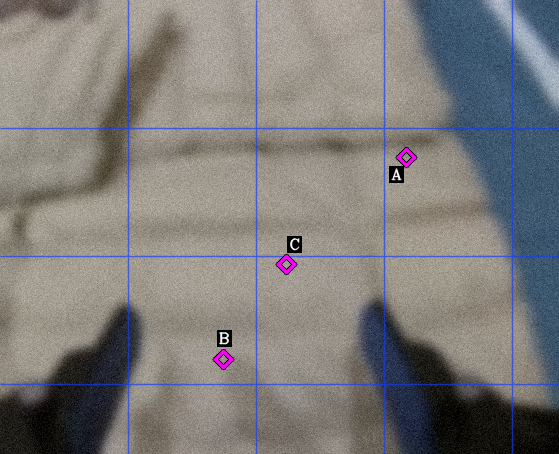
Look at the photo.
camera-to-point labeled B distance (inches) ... 6.0
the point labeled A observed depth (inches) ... 7.3
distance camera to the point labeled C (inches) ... 6.6
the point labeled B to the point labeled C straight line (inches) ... 1.8
